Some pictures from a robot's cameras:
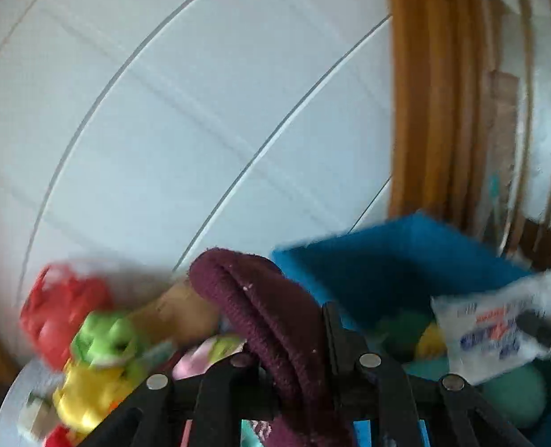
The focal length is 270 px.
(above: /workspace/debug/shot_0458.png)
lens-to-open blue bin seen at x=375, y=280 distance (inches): 25.6
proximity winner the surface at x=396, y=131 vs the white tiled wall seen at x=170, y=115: white tiled wall seen at x=170, y=115
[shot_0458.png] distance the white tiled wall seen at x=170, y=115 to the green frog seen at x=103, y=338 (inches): 20.6
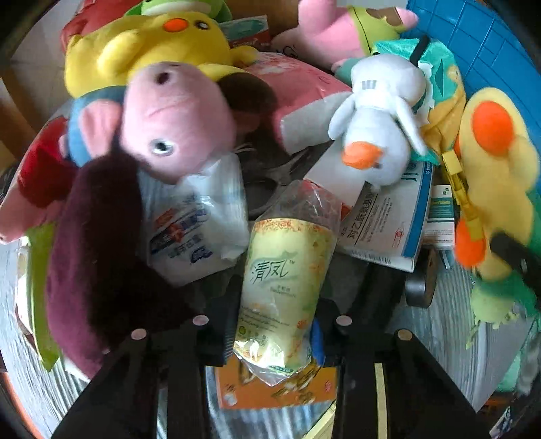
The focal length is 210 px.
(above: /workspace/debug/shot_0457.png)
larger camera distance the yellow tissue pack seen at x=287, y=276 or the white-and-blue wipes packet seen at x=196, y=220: white-and-blue wipes packet
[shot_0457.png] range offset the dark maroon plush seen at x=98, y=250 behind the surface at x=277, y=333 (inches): 0.8
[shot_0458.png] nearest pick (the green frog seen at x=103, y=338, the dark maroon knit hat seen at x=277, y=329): dark maroon knit hat
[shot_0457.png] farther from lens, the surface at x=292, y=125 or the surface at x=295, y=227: surface at x=292, y=125
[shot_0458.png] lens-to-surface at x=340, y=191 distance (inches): 33.0
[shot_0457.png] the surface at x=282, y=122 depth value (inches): 5.7
